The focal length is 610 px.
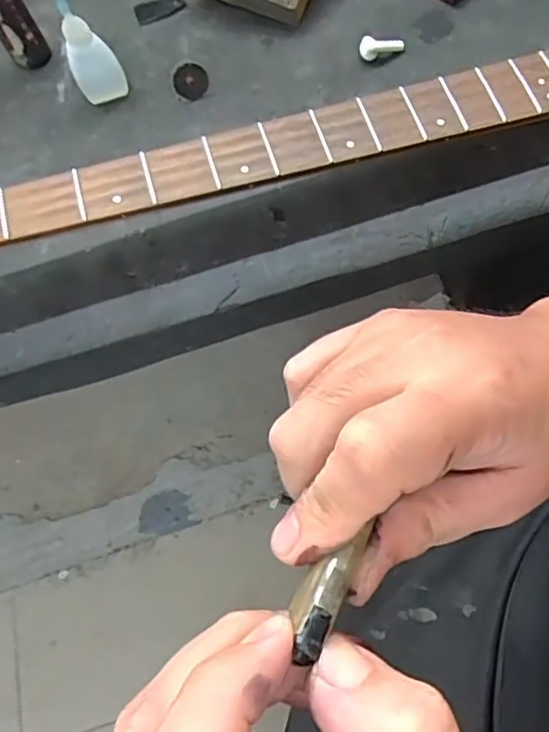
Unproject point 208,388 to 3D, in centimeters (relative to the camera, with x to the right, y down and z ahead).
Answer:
(-11.1, 3.9, 118.1)

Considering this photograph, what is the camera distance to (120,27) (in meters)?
0.540

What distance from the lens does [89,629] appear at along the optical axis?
111.7 cm

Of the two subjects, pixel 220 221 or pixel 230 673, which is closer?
pixel 230 673

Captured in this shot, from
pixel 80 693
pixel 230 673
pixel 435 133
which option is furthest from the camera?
pixel 80 693

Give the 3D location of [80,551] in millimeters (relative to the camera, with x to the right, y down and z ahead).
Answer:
(-317, 314, 1144)

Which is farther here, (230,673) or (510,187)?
(510,187)

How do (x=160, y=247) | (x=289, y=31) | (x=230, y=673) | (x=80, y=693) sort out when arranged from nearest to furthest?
(x=230, y=673) → (x=160, y=247) → (x=289, y=31) → (x=80, y=693)

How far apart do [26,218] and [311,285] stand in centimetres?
18.1

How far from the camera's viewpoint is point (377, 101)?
1.343 ft

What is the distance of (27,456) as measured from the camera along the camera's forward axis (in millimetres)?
1159

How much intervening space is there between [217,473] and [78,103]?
74.1cm

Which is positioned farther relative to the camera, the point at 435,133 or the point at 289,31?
the point at 289,31

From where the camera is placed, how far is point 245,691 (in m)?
0.150

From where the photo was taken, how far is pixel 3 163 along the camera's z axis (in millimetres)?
497

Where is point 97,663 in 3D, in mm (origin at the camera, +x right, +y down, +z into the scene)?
(-277, 488, 1104)

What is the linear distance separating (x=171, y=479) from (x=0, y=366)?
0.744 meters

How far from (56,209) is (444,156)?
0.263 meters

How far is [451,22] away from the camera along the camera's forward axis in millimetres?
476

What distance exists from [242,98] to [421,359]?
0.375m

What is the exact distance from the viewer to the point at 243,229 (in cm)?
44.0

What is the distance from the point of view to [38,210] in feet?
1.337

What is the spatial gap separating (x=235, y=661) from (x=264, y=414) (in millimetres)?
1001
